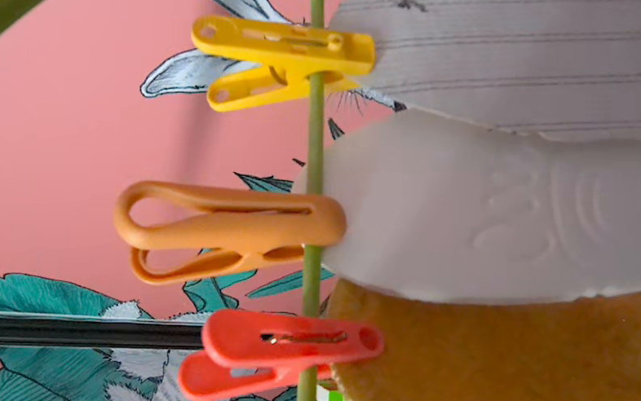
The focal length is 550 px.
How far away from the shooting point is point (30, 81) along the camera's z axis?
456mm

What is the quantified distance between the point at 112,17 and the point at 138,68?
4.7 centimetres

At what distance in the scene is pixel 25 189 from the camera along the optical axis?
55.9 cm

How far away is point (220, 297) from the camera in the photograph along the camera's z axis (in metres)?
0.786

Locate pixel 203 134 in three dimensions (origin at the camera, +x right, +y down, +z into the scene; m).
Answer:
(-0.113, -0.057, 0.526)

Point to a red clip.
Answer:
(285, 348)

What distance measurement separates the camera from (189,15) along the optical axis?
42.7 centimetres

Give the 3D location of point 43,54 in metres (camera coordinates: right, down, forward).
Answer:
(-0.222, -0.107, 0.437)

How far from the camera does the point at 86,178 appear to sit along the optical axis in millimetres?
558

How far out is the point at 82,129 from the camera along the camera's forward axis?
1.662 feet

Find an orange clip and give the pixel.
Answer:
(226, 228)

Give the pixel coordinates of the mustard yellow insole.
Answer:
(616, 381)

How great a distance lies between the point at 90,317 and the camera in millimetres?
791

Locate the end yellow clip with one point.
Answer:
(279, 59)

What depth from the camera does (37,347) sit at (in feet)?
2.520
